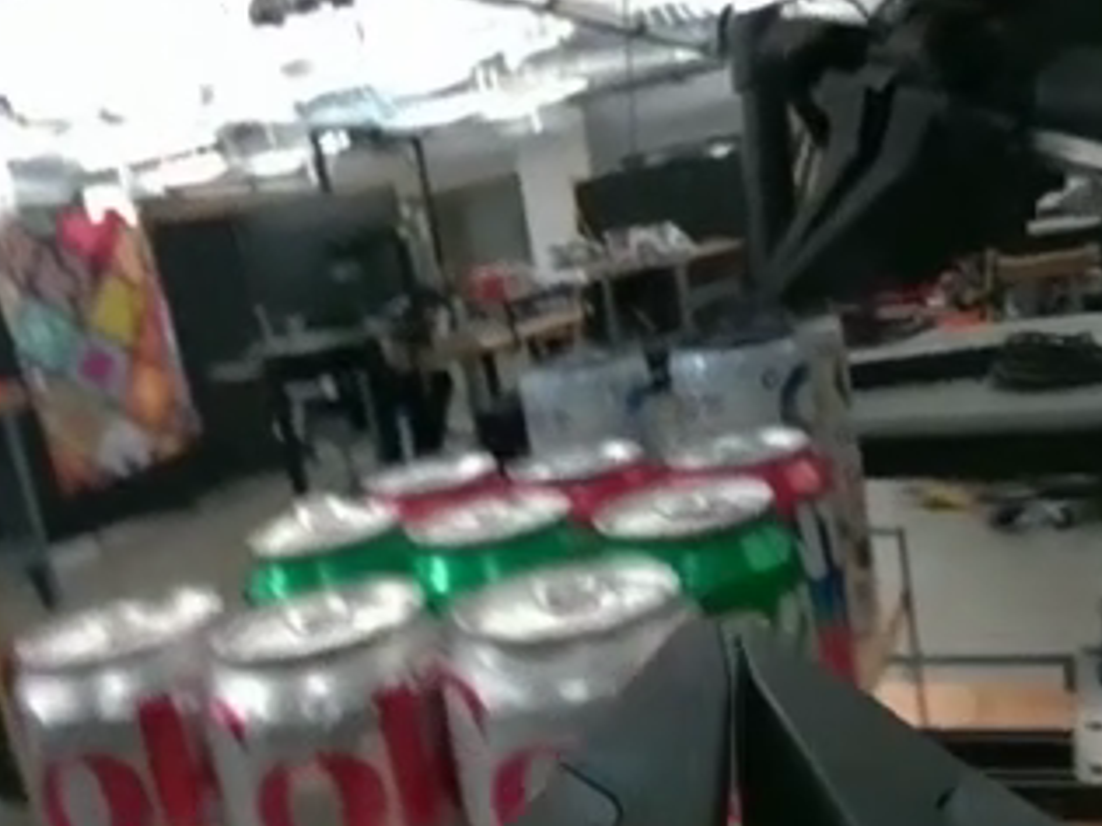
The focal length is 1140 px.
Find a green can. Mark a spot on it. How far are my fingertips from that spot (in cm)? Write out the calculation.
Where the fingertips would meet: pixel (731, 674), depth ≈ 11.0 cm
Green can: pixel (330, 540), depth ≈ 37.8 cm
Ahead = object depth − fingertip depth = 37.8 − 11.0 = 26.8 cm
Right of the fingertips ≈ -10.8 cm
Down from the fingertips ≈ 0.2 cm
Straight-line distance = √(ahead² + right² + down²) = √(26.8² + (-10.8)² + 0.2²) = 28.9 cm
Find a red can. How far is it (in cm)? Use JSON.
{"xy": [799, 463], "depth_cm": 40.4}
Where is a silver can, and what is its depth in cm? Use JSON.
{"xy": [557, 635], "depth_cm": 24.9}
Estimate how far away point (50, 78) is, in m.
4.676
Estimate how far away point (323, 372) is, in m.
4.076
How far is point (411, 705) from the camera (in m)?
0.269
